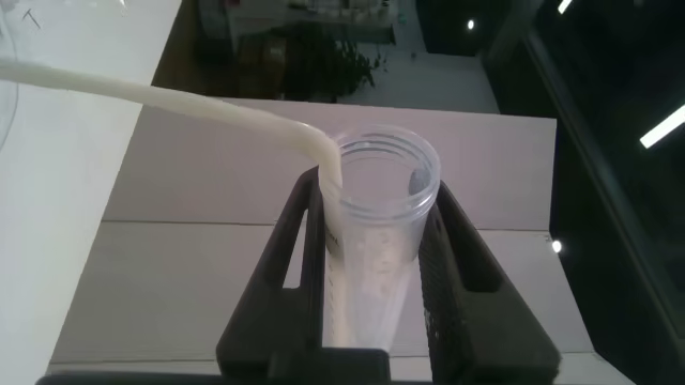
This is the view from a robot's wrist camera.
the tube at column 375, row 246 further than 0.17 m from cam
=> nope
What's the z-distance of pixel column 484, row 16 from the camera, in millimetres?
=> 4336 mm
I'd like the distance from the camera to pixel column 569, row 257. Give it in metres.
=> 3.224 m
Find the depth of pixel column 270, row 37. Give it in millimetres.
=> 3309 mm
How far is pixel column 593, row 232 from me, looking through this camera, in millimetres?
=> 3062 mm
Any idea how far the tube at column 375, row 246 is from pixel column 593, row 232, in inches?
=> 146.7 in
